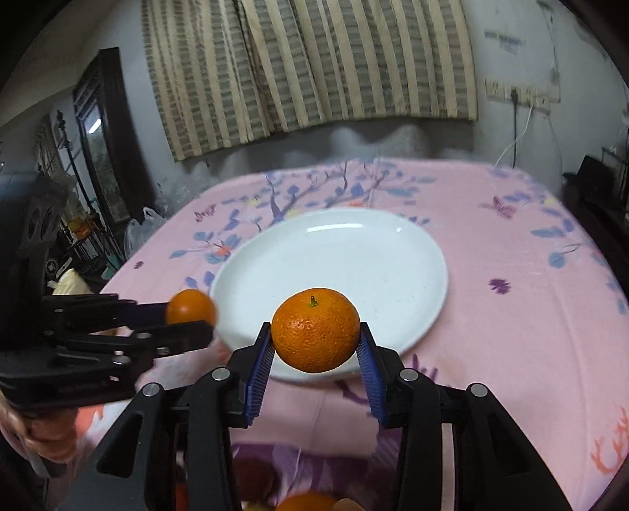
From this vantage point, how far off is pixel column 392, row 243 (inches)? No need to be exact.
11 in
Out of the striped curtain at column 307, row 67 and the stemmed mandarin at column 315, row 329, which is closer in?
The stemmed mandarin
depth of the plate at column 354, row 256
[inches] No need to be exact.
12 in
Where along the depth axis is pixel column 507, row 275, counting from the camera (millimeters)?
215 mm
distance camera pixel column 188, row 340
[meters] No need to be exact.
0.12 m
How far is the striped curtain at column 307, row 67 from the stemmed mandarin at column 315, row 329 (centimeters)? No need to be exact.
91 cm
